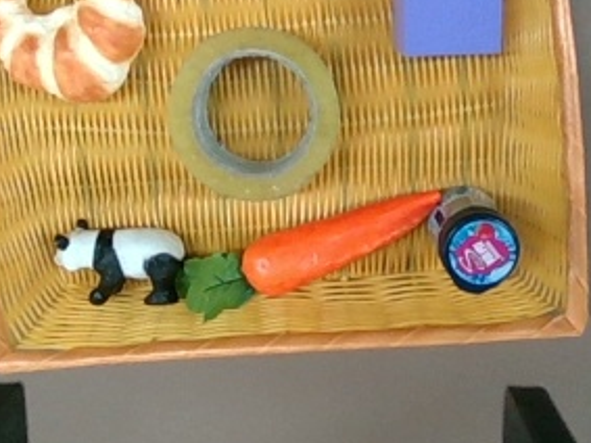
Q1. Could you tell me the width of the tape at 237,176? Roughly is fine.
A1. Approx. 11 cm

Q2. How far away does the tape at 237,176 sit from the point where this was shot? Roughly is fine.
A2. Approx. 52 cm

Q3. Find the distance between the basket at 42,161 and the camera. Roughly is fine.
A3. Approx. 57 cm

